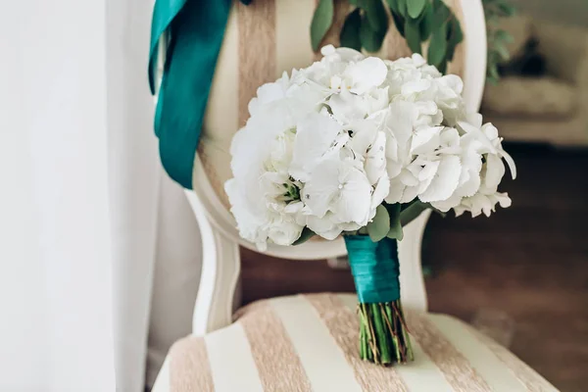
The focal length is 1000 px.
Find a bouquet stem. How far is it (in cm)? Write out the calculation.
Position in the image: (378, 300)
Endpoints: (367, 236), (389, 365)
Span in the image = sqrt((389 - 367)**2 + (365 - 236)**2) = 131 px
True span ~ 13.3 cm
Depth = focal length * true span / span in the image = 1000 * 13.3 / 131 = 101.5 cm
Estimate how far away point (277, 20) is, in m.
1.10
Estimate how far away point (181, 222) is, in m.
1.42
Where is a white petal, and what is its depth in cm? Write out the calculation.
Position in the image: (312, 143)
Endpoints: (294, 177), (326, 116)
Span in the image = sqrt((326 - 294)**2 + (177 - 116)**2) = 69 px
True span ~ 6.4 cm
Depth = focal length * true span / span in the image = 1000 * 6.4 / 69 = 92.8 cm
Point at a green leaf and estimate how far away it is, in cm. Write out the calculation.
Position in the image: (438, 46)
Endpoints: (434, 65), (443, 24)
Span in the image = sqrt((443 - 434)**2 + (65 - 24)**2) = 42 px
True span ~ 4.7 cm
Depth = focal length * true span / span in the image = 1000 * 4.7 / 42 = 111.9 cm
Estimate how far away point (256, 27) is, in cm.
109.9
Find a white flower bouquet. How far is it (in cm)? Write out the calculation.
Position in the image: (364, 170)
Endpoints: (325, 46), (411, 358)
Span in the image = sqrt((411 - 325)**2 + (358 - 46)**2) = 324 px
True span ~ 30.2 cm
Depth = focal length * true span / span in the image = 1000 * 30.2 / 324 = 93.2 cm
